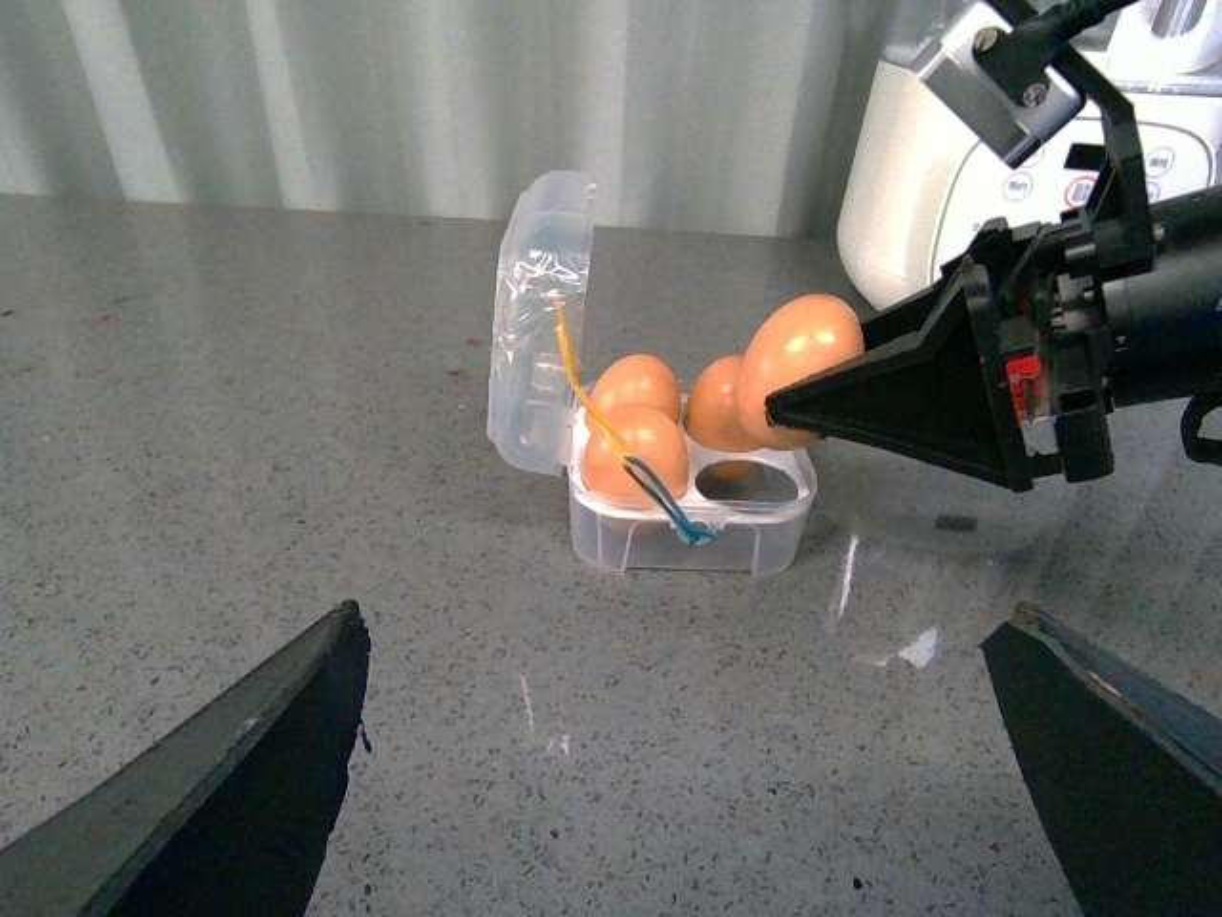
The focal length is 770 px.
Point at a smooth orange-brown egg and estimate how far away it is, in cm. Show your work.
Pixel: (638, 377)
Endpoints: (598, 380), (678, 390)
Size in pixels = √((678 - 598)² + (390 - 380)²) = 81 px
Real size ≈ 3.4 cm
Distance = focal length · real size / size in pixels = 770 · 3.4 / 81 = 32.3 cm
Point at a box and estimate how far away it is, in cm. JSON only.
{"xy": [757, 511], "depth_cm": 28.9}
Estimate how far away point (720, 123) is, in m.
0.685
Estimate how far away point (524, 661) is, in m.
0.264
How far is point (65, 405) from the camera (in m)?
0.400
